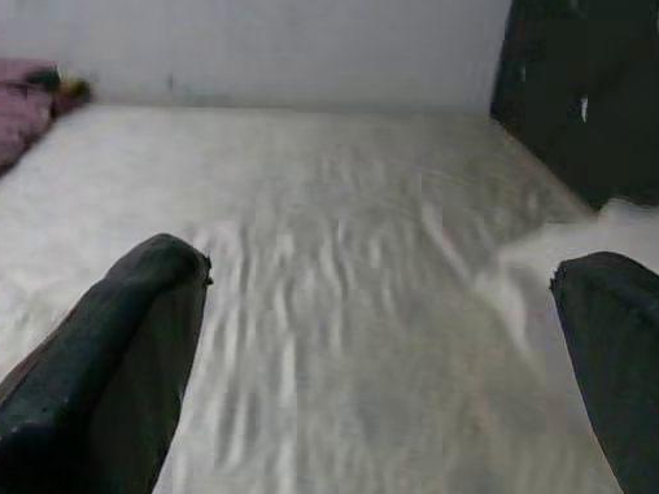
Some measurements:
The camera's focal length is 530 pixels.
**Depth of point x=391, y=183 from the viewer, in centimetres? Number only.**
106.6

**Estimate how far from the lens point x=358, y=352 is. Answer in centimetres. Number only.**
66.4

**Find the difference in distance from the camera, point x=466, y=322 versus point x=653, y=423. Answer in centimetres. Number only.**
65.4

